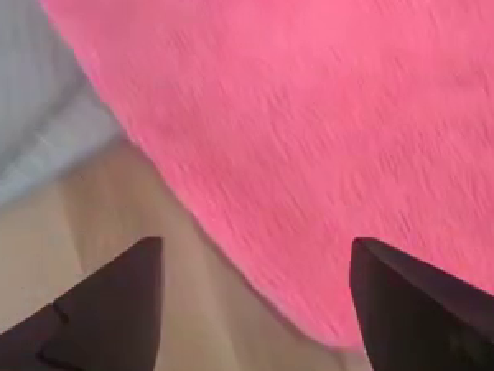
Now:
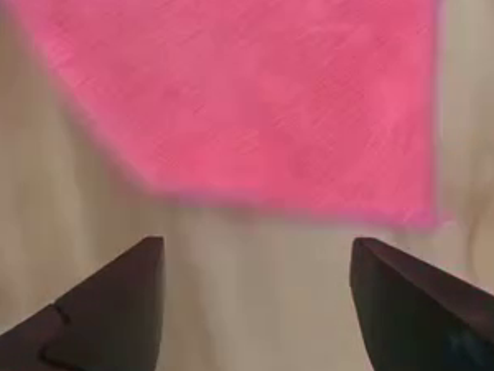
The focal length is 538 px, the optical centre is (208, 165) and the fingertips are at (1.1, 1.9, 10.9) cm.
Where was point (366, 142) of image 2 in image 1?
out of view
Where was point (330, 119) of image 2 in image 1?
[493, 252]
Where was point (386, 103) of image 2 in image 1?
out of view
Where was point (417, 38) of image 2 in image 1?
out of view
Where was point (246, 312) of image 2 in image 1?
out of view
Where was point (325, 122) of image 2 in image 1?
[489, 256]
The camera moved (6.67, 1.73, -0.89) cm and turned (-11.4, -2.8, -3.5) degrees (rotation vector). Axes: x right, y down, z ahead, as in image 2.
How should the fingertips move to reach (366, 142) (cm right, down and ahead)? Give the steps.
Match in image 1: out of view, so can't triangulate
Depth by eye ≈ 20.0 cm
Right of the camera = (x − centre x) × depth / focal length = (366 − 208) × 20.0 / 538 = 5.9 cm
Down from the camera = (y − centre y) × depth / focal length = (142 − 165) × 20.0 / 538 = -0.9 cm
From the fingertips = (right, down, depth) − fingertips = (5.9, -0.9, 20.0) − (1.1, 1.9, 10.9) = (4.8, -2.8, 9.1) cm
Between the fingers? no
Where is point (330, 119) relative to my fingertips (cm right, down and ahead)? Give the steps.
Match in image 1: (493, 252)
Lens distortion: small
Without the rotation = (493, 252) rotated by (11.4, 2.8, 3.5) degrees = (520, 163)
Disparity in x = 520 − 330 = 190 px
Pixels from centre = 520 − 208 = 312 px
Depth = (focal length × move right − pixels from centre × move ahead) / disparity = (538 × 6.67 − 312 × (-0.89)) / 190 = (3588.46 − (-277.68)) / 190 = 3866.14 / 190 = 20.3 cm
Right of the camera = (x − centre x) × depth / focal length = (330 − 208) × 20.3 / 538 = 4.6 cm
Down from the camera = (y − centre y) × depth / focal length = (119 − 165) × 20.3 / 538 = -1.7 cm
From the fingertips = (right, down, depth) − fingertips = (4.6, -1.7, 20.3) − (1.1, 1.9, 10.9) = (3.5, -3.6, 9.4) cm
Between the fingers? no
